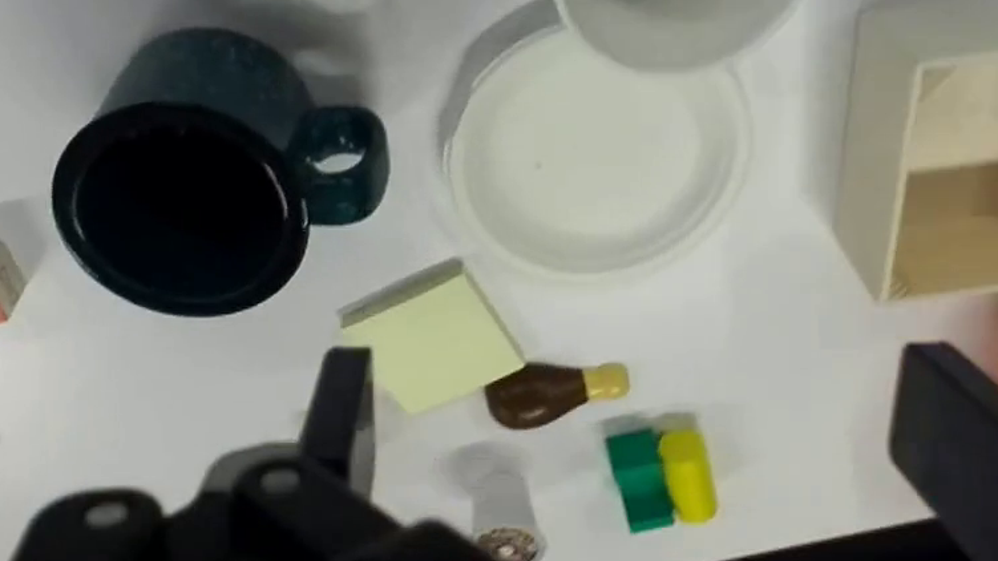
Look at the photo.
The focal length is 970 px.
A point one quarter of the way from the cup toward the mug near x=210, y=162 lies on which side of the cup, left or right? Left.
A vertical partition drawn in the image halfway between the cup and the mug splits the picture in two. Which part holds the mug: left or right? Left.
